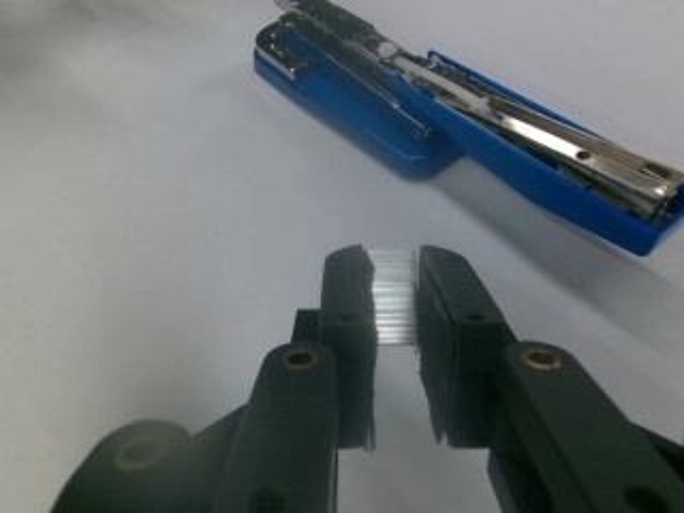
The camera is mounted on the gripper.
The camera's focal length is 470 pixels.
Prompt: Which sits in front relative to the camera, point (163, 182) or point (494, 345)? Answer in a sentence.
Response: For point (163, 182) versus point (494, 345), closer to the camera is point (494, 345).

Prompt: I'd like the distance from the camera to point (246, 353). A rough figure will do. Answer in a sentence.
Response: The range from the camera to point (246, 353) is 156 millimeters.

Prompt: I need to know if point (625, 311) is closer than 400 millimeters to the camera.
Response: Yes.

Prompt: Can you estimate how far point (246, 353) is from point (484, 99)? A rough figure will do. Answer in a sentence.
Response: The straight-line distance between point (484, 99) and point (246, 353) is 122 millimeters.

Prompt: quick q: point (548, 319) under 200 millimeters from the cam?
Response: Yes.

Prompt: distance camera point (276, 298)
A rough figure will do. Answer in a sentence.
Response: From the lens, point (276, 298) is about 167 millimeters away.

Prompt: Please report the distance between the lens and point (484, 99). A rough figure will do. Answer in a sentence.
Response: From the lens, point (484, 99) is about 166 millimeters away.

